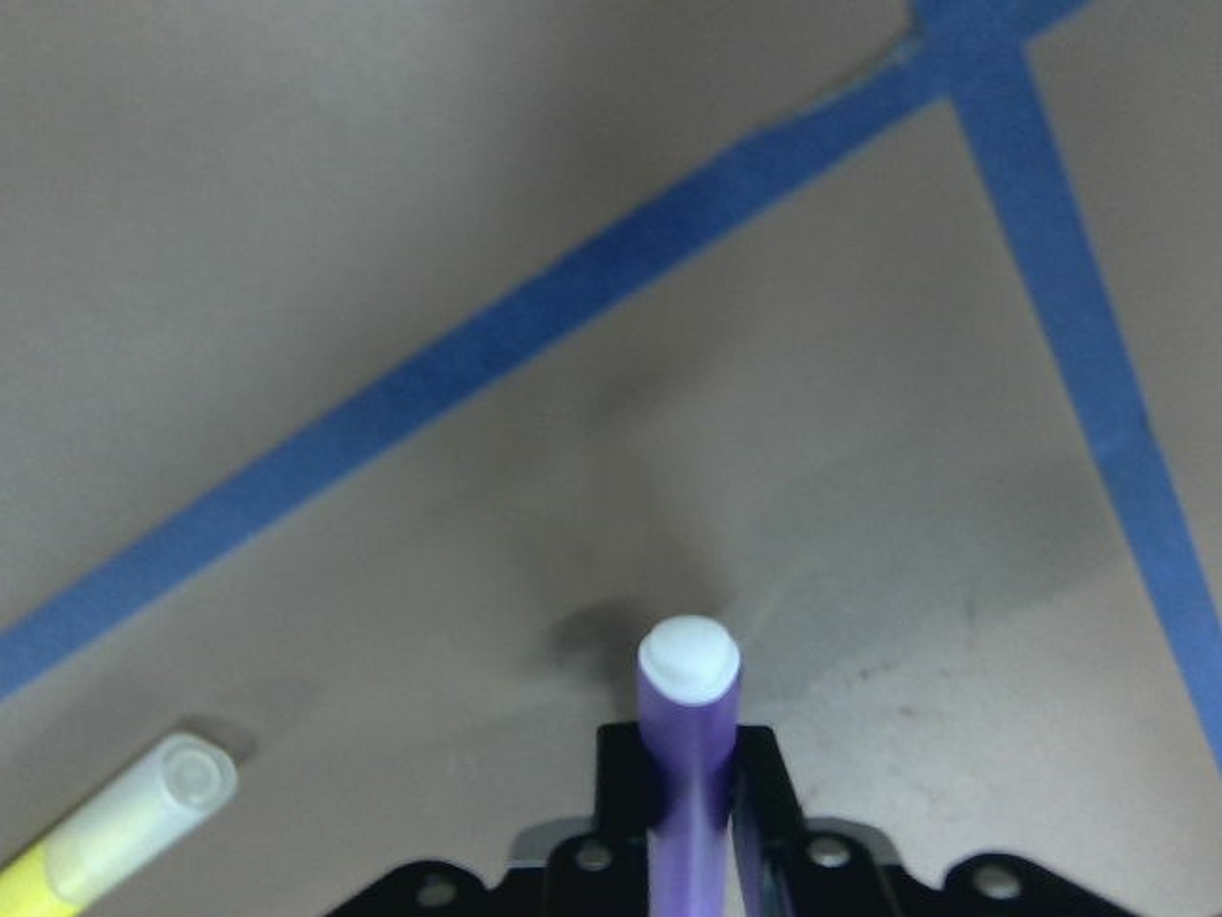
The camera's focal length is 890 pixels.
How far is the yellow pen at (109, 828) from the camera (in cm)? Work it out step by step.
Physical size ≈ 1.5 cm
Edges: (87, 801), (140, 866)
Size in pixels = √((140 − 87)² + (866 − 801)²) = 84 px
Distance from the camera = focal length × physical size / size in pixels = 890 × 1.5 / 84 = 15.9 cm
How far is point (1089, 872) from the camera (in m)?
0.210
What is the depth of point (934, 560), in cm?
15.3
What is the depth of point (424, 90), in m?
0.106
